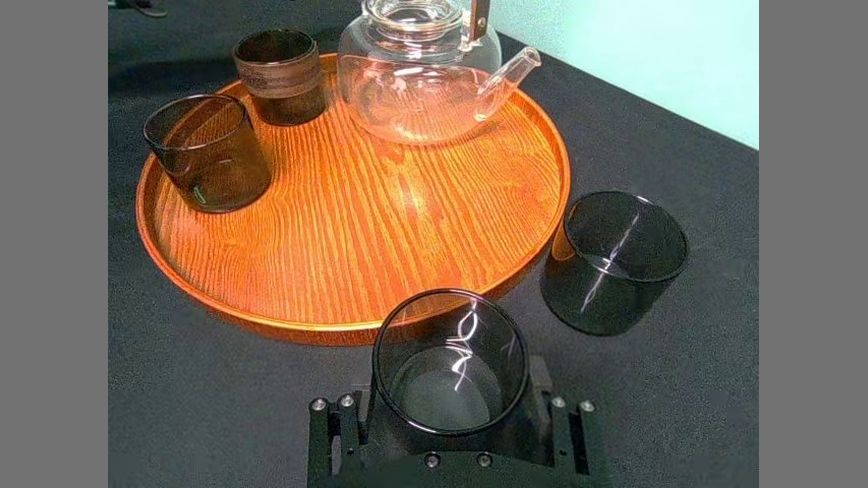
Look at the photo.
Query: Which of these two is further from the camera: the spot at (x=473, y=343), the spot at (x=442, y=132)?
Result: spot at (x=442, y=132)
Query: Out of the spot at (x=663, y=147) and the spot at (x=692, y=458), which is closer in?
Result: spot at (x=692, y=458)
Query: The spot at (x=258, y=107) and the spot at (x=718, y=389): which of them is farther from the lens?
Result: spot at (x=258, y=107)
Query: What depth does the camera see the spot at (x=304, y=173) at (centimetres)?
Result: 32.7
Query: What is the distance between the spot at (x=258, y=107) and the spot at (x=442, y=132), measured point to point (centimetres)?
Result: 17.1
